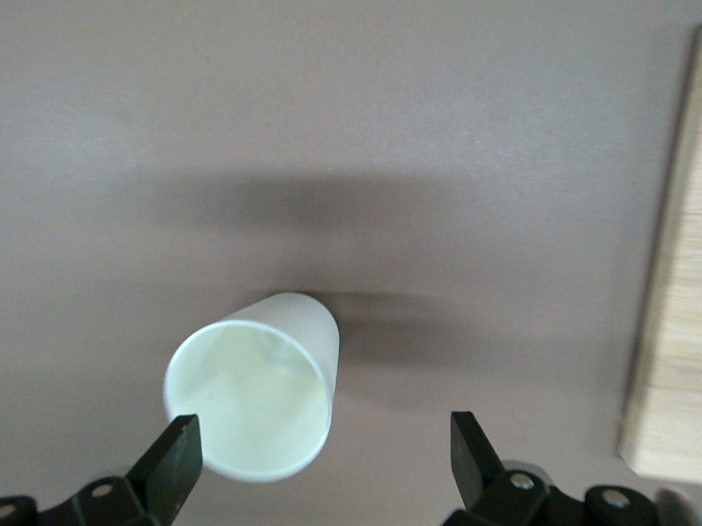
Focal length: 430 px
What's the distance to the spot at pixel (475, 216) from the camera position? 23.2cm.
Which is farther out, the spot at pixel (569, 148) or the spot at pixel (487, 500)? The spot at pixel (569, 148).
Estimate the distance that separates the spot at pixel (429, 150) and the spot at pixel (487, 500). 17.5cm.
